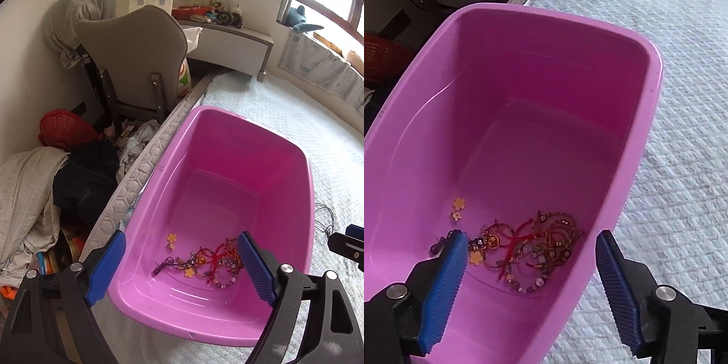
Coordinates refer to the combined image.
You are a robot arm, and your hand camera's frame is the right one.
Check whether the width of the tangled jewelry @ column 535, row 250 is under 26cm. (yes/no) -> yes
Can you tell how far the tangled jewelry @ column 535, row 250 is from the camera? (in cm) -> 37cm
